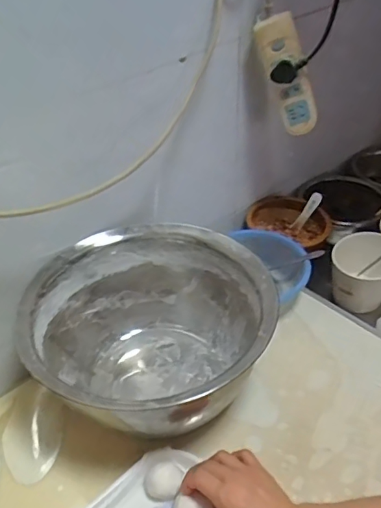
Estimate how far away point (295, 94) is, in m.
0.711
